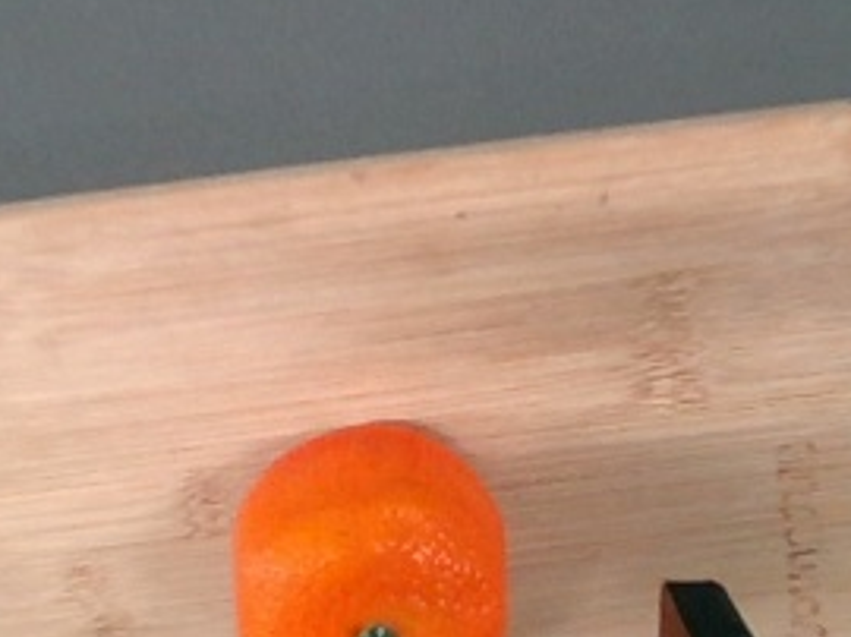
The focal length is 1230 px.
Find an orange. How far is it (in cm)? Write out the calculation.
Location: (370, 543)
Endpoints: (237, 580), (505, 580)
Span in pixels = 505 - 237 = 268 px
Actual span ≈ 6.0 cm
Depth = focal length * actual span / span in pixels = 1230 * 6.0 / 268 = 27.5 cm
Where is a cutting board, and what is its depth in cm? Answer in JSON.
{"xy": [14, 408], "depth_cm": 31.3}
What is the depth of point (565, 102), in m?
0.310
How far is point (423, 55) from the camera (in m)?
0.307
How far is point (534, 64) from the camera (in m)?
0.308
